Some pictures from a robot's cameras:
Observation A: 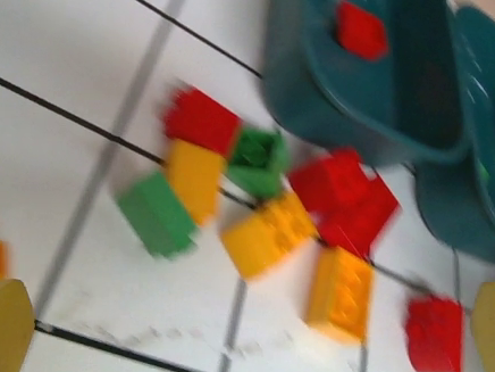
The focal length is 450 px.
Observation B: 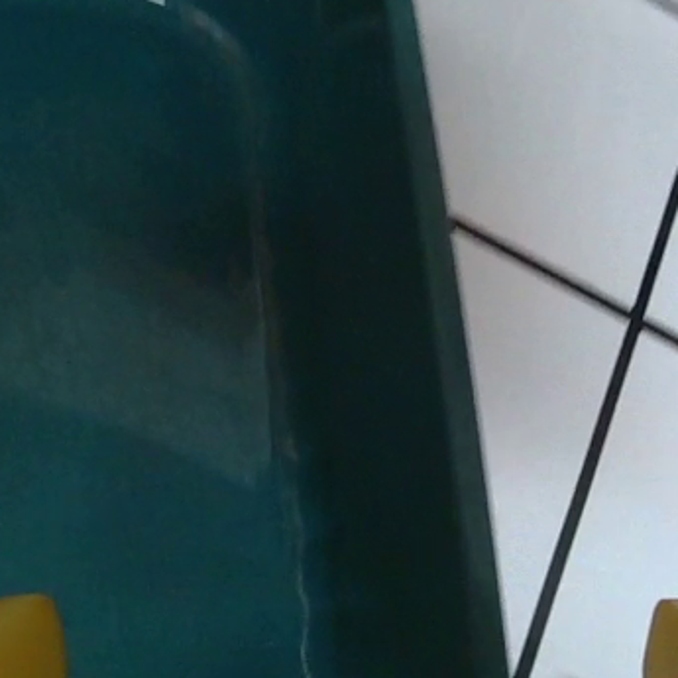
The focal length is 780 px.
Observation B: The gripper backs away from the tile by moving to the left.
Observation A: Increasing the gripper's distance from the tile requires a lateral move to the right.
